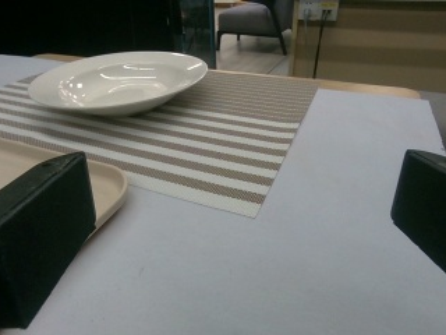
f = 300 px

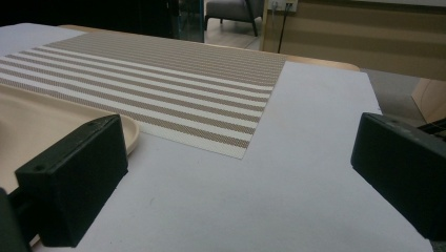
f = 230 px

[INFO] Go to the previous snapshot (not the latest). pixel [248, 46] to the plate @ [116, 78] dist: 357.4 cm
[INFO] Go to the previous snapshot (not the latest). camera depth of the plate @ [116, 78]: 43.3 cm
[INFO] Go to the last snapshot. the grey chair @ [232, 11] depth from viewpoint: 318.4 cm
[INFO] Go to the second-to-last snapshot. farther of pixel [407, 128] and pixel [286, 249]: pixel [407, 128]
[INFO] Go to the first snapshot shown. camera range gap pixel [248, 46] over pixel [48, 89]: 335.4 cm
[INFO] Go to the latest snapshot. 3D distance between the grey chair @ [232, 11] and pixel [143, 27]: 210.7 cm
